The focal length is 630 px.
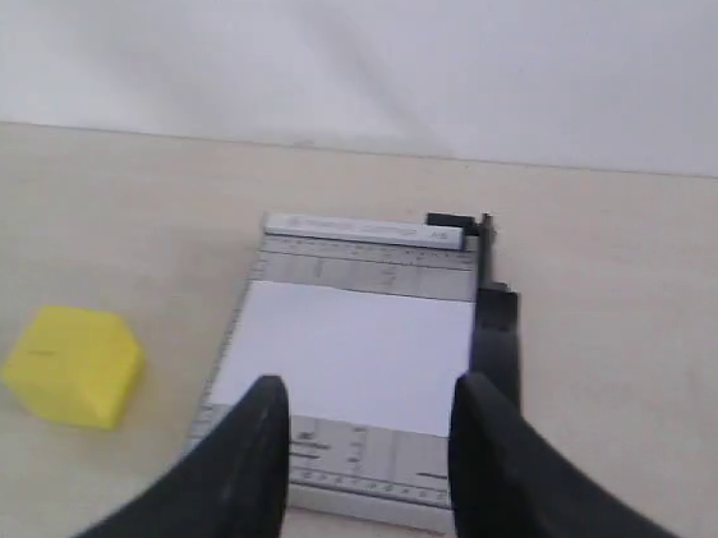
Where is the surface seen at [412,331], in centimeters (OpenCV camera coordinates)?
(3.8, 4.4, 44.7)

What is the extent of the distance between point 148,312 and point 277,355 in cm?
14.9

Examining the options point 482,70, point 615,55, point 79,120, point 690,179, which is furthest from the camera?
point 79,120

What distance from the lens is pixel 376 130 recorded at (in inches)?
24.37

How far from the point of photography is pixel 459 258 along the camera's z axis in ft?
1.594

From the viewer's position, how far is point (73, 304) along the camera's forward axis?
0.546m

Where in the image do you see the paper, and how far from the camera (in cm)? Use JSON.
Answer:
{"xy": [345, 354], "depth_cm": 43.9}

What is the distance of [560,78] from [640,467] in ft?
1.024

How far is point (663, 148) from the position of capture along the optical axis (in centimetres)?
55.8

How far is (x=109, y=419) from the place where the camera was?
0.456 m

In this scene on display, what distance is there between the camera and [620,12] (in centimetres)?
47.0

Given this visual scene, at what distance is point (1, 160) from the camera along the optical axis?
2.281 feet

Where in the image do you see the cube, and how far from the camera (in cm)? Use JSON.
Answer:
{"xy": [72, 364], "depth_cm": 43.2}

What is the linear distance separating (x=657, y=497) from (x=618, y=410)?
0.060 metres

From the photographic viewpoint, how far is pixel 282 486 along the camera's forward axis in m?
0.112

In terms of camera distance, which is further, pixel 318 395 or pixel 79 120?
pixel 79 120

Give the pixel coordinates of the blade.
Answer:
[497, 329]

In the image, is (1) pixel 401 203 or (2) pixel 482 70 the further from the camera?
(1) pixel 401 203

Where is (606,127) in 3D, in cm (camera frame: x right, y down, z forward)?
(22.0, -12.6, 55.4)

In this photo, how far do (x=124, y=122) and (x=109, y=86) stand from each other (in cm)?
4.6
